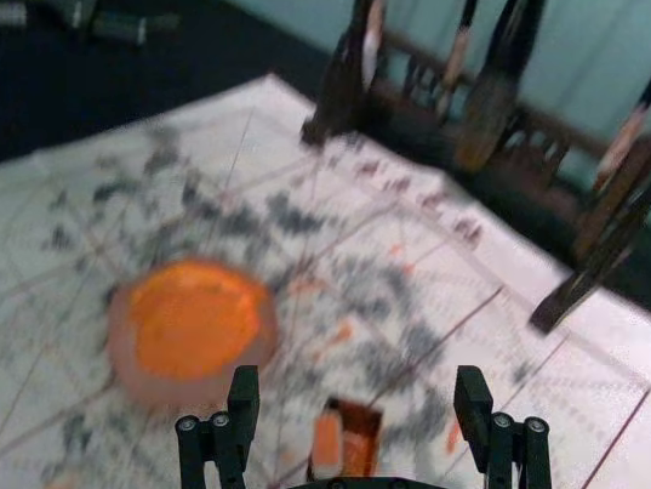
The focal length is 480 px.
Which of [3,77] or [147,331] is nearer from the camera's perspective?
[147,331]

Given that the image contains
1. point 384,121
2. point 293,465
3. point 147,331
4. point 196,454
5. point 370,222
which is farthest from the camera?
point 384,121

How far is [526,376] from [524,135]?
15.4 centimetres

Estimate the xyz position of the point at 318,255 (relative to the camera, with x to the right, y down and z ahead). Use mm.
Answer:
(-5, 7, 338)

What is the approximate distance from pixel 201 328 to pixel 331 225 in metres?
0.130

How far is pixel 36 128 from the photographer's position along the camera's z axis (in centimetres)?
43.2

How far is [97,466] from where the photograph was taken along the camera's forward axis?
0.767 feet

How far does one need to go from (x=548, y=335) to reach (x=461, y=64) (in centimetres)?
18.7

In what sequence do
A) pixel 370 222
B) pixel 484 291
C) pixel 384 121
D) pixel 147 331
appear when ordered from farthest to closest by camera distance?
pixel 384 121 > pixel 370 222 > pixel 484 291 > pixel 147 331

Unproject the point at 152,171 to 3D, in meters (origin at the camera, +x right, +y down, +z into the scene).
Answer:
(-0.145, -0.061, 0.399)

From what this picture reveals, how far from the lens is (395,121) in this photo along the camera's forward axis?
1.548 feet

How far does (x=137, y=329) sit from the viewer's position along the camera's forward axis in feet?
0.894

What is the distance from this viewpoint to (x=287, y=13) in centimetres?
62.3

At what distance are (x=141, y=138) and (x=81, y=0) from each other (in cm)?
12.6

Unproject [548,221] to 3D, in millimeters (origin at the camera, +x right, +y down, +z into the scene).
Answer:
(177, -18, 374)

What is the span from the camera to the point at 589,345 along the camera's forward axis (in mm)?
294

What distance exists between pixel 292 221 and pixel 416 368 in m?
0.146

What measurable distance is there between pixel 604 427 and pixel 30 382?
0.312 m

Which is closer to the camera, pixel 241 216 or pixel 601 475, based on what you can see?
pixel 601 475

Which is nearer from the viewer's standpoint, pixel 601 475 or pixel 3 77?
pixel 601 475

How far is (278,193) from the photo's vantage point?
15.25 inches

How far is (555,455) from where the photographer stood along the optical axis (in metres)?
0.247

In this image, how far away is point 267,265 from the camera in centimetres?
33.1
